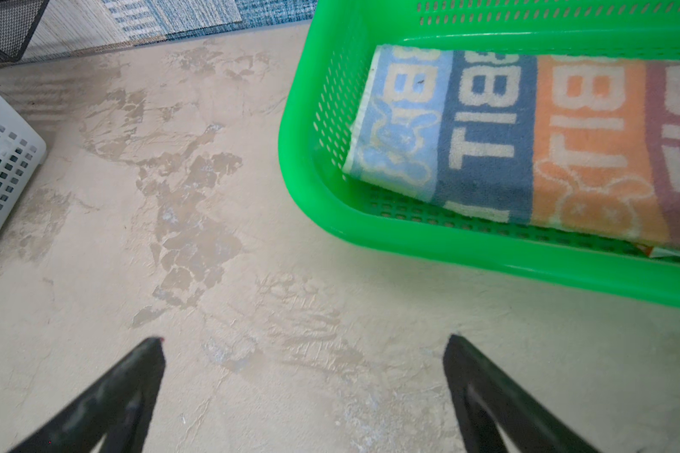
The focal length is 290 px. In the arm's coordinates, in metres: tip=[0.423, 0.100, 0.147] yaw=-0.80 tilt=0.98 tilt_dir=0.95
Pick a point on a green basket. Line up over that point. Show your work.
Green basket: pixel (298, 188)
Spot straight below the gripper: (347, 357)
Offset right in the image ~ -0.009 m
Offset up in the image ~ 0.076 m
Image right, in the arm's axes = (cos(yaw), sin(yaw)) = (cos(-0.80), sin(-0.80)) = (0.697, -0.717)
Image up, in the arm's axes = (-sin(yaw), cos(yaw)) = (0.717, 0.697)
Move = offset right * image right + offset up * image up = -0.009 * (0.697, -0.717) + 0.076 * (0.717, 0.697) = (0.048, 0.059) m
Goal = tip + move = (0.423, 0.100) + (0.048, 0.059) = (0.471, 0.159) m
Distance to move = sqrt(0.048**2 + 0.059**2) = 0.076 m
Lined up before moving (within 0.02 m)? 0.076 >= 0.02, so no
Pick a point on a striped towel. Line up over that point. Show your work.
Striped towel: pixel (521, 140)
Spot straight below the gripper: (347, 357)
Offset right in the image ~ 0.140 m
Offset up in the image ~ 0.128 m
Image right, in the arm's axes = (cos(yaw), sin(yaw)) = (cos(-0.80), sin(-0.80)) = (0.697, -0.717)
Image up, in the arm's axes = (-sin(yaw), cos(yaw)) = (0.717, 0.697)
Move = offset right * image right + offset up * image up = 0.140 * (0.697, -0.717) + 0.128 * (0.717, 0.697) = (0.189, -0.011) m
Goal = tip + move = (0.423, 0.100) + (0.189, -0.011) = (0.612, 0.089) m
Distance to move = sqrt(0.189**2 + (-0.011)**2) = 0.189 m
Lined up before moving (within 0.02 m)? 0.189 >= 0.02, so no
